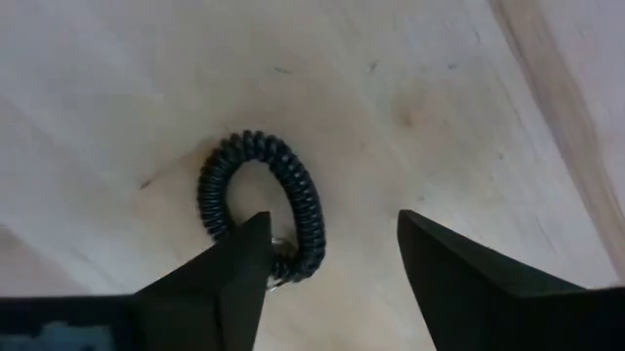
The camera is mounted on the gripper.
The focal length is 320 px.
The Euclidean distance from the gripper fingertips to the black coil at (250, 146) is 1.6 in.
